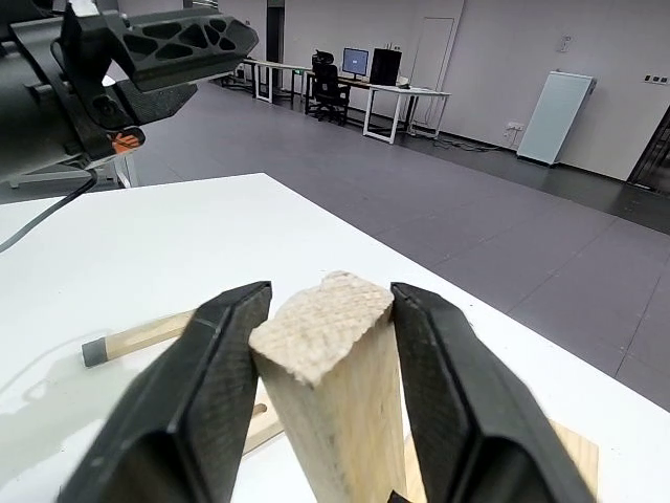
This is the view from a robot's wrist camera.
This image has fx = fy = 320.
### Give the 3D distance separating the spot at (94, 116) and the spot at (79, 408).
~25.2 cm.

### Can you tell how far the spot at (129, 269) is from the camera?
~43.8 cm.

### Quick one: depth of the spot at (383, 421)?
~10.2 cm.

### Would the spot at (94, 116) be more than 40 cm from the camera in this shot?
No.

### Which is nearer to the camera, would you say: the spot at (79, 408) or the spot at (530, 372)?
The spot at (79, 408).

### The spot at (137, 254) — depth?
~47.1 cm.

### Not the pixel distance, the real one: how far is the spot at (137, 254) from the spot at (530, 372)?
~54.5 cm.

